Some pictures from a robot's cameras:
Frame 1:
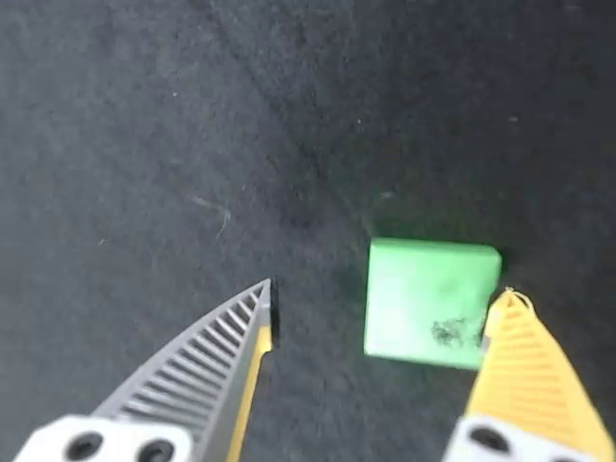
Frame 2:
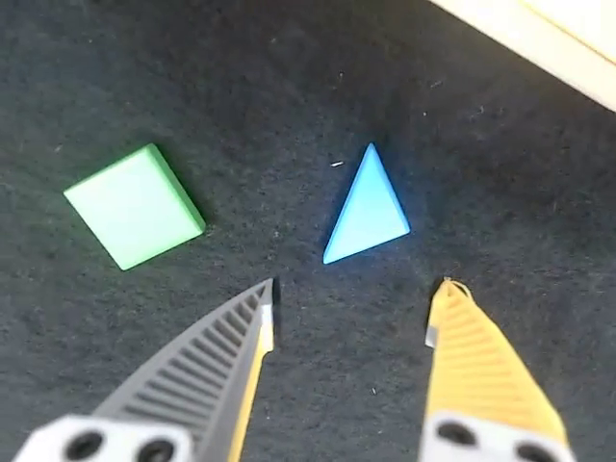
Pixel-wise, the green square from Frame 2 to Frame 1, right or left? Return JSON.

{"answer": "right"}

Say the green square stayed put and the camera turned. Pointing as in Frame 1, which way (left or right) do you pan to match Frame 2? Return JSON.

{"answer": "right"}

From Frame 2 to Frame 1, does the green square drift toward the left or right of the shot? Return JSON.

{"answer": "right"}

